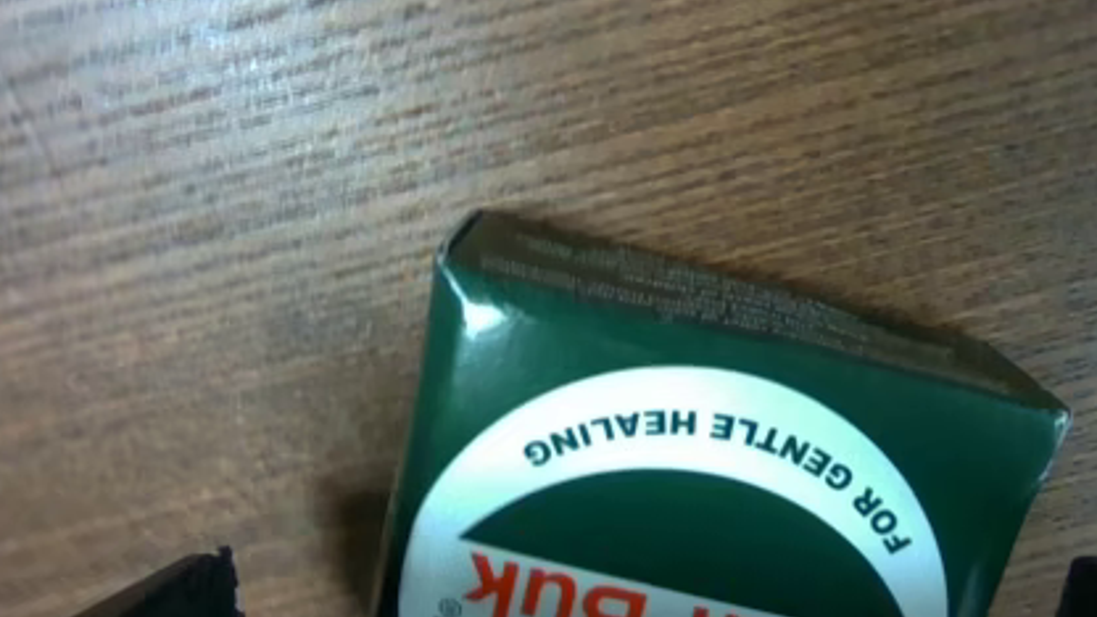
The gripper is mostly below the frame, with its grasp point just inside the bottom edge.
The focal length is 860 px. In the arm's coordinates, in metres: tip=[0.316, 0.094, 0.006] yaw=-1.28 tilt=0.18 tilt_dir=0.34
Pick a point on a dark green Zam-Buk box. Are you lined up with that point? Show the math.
Dark green Zam-Buk box: at (705, 557)
Going straight down, the gripper lands at: (646, 597)
Gap right in the picture ≈ 0.006 m
Gap up in the picture ≈ 0.011 m
Picture right, in the arm's axes = (cos(yaw), sin(yaw)) = (cos(-1.28), sin(-1.28)) = (0.287, -0.958)
Picture up, in the arm's axes = (-sin(yaw), cos(yaw)) = (0.958, 0.287)
Move = gap right × picture right + gap up × picture up = 0.006 × (0.287, -0.958) + 0.011 × (0.958, 0.287) = (0.012, -0.003) m
New position = tip + move = (0.316, 0.094) + (0.012, -0.003) = (0.328, 0.091) m
Length of the move = √(0.012² + (-0.003)²) = 0.012 m
Lined up (within 0.02 m)? 0.012 < 0.02, so yes
